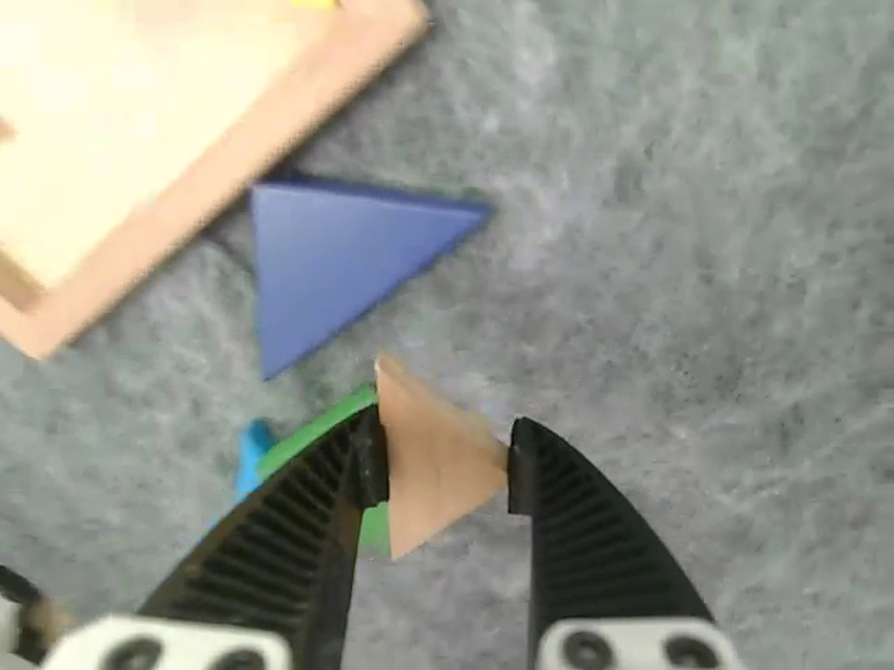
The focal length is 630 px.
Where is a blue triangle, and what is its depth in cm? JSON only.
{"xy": [337, 244], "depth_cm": 13.5}
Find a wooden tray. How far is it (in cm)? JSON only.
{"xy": [144, 108], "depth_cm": 12.8}
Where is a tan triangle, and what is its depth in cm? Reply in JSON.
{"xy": [444, 454], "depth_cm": 12.6}
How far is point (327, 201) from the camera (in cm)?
13.1
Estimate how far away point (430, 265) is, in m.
0.144
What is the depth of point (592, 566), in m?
0.088
